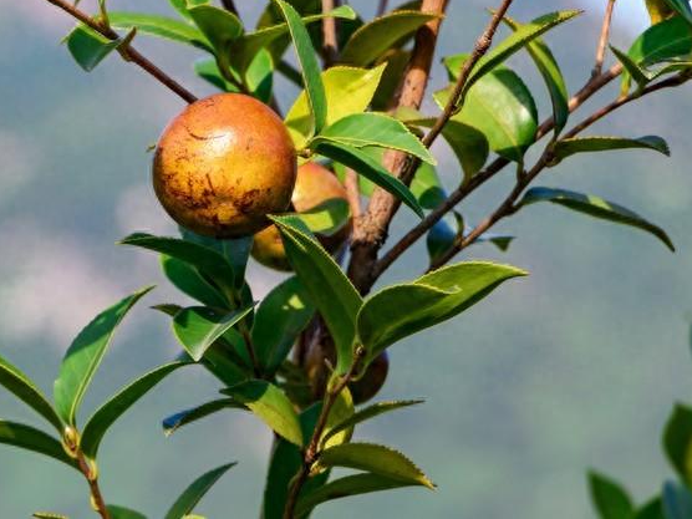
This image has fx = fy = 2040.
Give me the depth of the green leaf near x=427, y=301.
21.7 inches

Compute the norm of the vector from the ripe camellia fruit near x=224, y=166 to the green leaf near x=427, y=301.
2.9 inches

Tell me the distance from the viewpoint to the ripe camellia fruit near x=224, y=166.
22.7 inches

the branch near x=112, y=36 further than 43 inches from cam
Return a boolean.
false

depth of point x=81, y=45
25.4 inches

Guess how far point x=268, y=364 is from the lens.
25.7 inches

